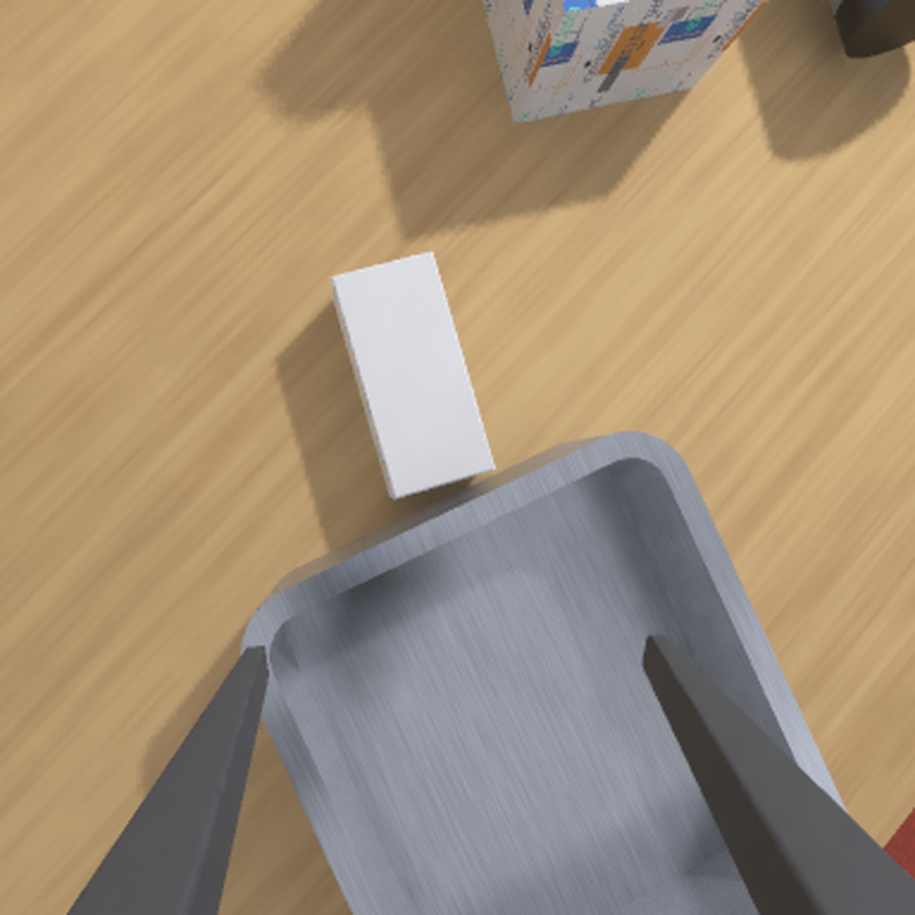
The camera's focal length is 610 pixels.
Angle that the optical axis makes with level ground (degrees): 80°
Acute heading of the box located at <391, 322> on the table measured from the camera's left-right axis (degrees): 74°
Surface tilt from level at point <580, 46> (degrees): 90°
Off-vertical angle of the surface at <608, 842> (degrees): 90°
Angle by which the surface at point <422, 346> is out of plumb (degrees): 90°
